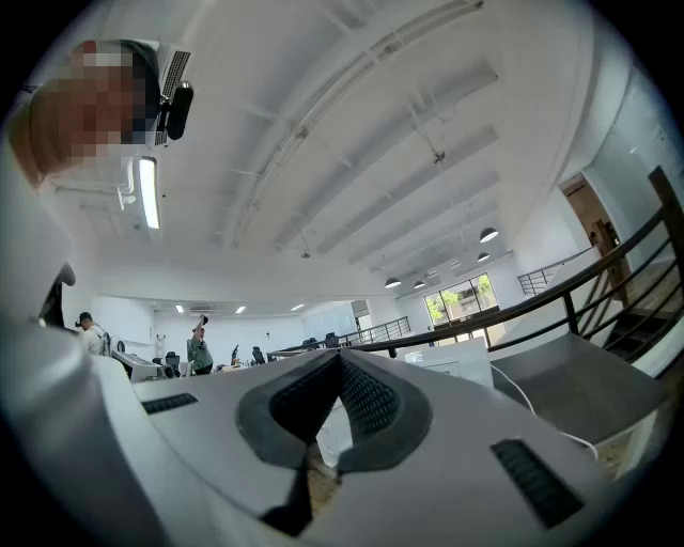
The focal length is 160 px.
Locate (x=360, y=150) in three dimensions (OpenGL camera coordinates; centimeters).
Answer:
(32.9, 204.1, -227.9)

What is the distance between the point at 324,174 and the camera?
8.609ft

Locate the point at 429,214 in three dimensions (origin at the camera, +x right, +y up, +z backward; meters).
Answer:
(2.610, 1.765, -4.285)

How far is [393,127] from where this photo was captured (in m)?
1.941

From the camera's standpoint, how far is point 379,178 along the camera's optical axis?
117.92 inches

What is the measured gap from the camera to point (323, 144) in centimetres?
206.5

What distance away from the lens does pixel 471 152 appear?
2.289 metres

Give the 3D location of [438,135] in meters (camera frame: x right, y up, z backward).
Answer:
(1.752, 2.485, -2.100)

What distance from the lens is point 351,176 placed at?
263.4 cm

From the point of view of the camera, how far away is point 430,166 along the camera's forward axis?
9.216 ft

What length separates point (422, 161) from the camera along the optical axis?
2.693m

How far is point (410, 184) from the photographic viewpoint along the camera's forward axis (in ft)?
10.574
